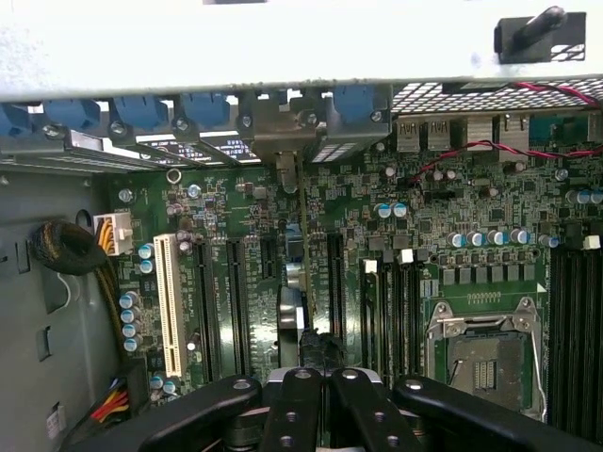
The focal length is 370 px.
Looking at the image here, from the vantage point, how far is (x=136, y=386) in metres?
0.218

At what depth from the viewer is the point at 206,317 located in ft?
0.762

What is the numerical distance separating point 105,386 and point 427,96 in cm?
23.5

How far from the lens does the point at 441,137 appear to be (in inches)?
8.34

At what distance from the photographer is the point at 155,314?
232 mm

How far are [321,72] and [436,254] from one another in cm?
18.3

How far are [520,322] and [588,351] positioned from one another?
52 millimetres

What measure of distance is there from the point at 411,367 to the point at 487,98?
166 millimetres

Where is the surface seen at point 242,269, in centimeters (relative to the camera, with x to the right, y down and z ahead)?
(-3.6, 2.4, 23.0)

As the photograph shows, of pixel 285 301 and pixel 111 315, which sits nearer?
pixel 285 301

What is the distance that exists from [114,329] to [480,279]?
0.760 ft

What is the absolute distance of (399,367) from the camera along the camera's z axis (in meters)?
0.239

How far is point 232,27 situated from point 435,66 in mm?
43

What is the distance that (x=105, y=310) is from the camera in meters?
0.227

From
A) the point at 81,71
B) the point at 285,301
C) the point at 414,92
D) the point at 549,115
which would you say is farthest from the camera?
the point at 549,115

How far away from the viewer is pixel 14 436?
0.152 meters

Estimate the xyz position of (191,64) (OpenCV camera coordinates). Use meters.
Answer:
(-0.022, -0.034, 0.076)

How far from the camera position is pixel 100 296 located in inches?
8.73

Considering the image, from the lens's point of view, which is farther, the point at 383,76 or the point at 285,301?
the point at 285,301

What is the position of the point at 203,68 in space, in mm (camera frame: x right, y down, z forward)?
(-20, -33, 76)

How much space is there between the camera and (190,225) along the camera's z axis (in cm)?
22.7

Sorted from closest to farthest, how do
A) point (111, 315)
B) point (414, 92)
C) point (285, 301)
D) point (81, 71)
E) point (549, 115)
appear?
point (81, 71)
point (414, 92)
point (285, 301)
point (549, 115)
point (111, 315)

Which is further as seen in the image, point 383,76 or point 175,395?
point 175,395
